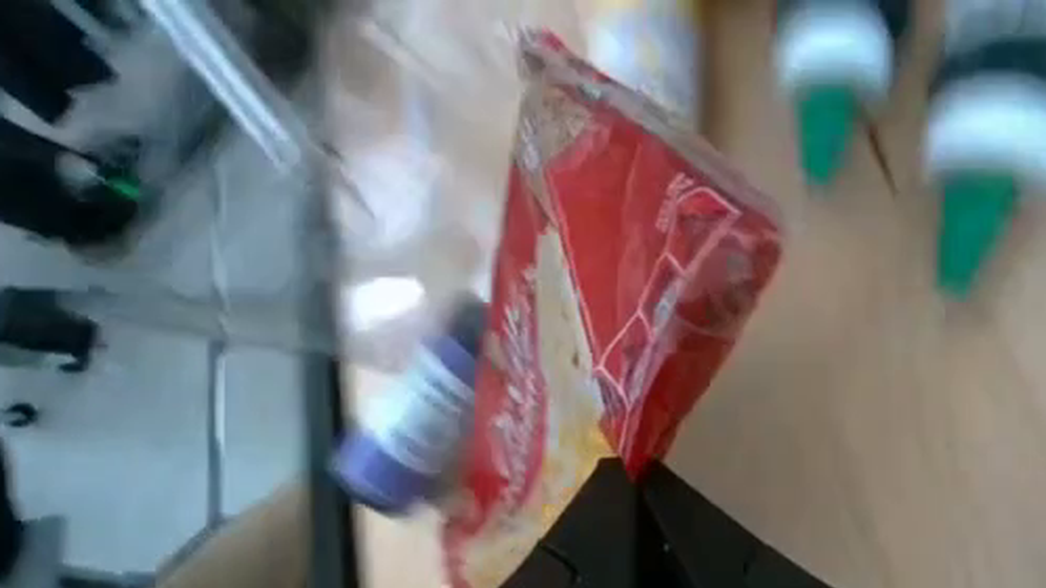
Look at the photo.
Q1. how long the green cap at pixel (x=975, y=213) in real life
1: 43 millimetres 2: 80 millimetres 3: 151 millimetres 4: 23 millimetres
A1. 4

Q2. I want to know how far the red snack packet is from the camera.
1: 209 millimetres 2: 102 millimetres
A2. 2

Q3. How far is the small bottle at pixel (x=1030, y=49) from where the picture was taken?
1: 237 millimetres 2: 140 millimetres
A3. 2

